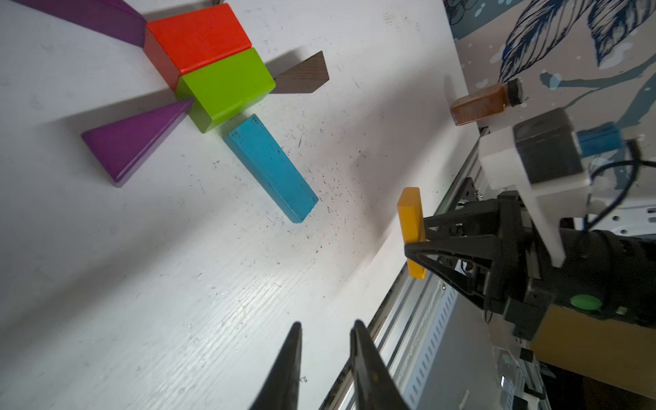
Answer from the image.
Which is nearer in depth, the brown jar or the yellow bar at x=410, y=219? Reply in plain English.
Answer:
In the comparison between the brown jar and the yellow bar at x=410, y=219, the closer to the camera is the yellow bar.
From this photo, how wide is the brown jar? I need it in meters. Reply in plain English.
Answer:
The width across the brown jar works out to 0.049 m.
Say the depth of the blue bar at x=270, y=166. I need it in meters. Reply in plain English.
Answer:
From the viewpoint of this photo, the blue bar at x=270, y=166 is 0.192 m away.
